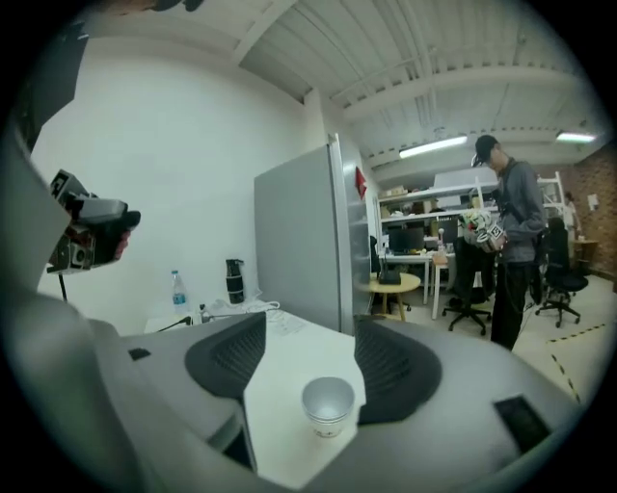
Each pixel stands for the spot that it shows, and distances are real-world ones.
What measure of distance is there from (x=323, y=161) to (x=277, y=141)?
2.682 feet

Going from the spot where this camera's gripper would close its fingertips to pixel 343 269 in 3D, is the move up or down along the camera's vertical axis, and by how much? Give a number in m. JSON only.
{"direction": "down", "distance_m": 0.039}

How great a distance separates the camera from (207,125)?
26.17 inches

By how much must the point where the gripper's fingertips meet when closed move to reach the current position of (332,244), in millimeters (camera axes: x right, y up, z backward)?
(98, 56, -469)

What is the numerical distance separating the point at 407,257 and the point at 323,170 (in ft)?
7.11

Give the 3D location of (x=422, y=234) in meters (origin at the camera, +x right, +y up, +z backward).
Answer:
(1.923, 0.177, -2.111)

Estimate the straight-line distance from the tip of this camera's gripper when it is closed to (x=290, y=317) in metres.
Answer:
0.56

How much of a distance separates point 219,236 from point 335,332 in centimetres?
76.5

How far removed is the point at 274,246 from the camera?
74.9cm

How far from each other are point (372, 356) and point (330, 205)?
550mm

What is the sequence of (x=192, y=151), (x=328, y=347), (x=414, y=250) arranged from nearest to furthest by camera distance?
(x=328, y=347) < (x=192, y=151) < (x=414, y=250)

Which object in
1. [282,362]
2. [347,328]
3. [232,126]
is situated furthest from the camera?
[232,126]

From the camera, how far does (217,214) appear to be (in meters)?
0.75

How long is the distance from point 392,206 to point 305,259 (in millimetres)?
3224

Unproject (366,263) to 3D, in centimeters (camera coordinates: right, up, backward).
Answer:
(33.8, -10.9, -82.2)

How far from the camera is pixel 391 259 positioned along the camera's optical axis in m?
2.23

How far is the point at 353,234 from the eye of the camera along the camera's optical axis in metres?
0.57

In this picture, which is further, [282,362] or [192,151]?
[192,151]

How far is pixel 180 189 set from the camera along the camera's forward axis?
59.7cm

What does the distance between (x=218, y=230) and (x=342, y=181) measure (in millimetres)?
708

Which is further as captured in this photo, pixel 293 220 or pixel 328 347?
pixel 293 220

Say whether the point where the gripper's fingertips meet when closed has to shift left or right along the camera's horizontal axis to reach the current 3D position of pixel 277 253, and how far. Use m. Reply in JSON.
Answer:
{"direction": "left", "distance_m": 0.159}

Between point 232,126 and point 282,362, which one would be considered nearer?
point 282,362

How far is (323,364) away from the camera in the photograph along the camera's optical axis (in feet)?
1.06

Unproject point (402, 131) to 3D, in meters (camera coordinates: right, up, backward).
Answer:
(1.662, 2.031, -1.948)

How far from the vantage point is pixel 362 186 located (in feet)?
2.35

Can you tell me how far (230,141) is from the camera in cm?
79.2
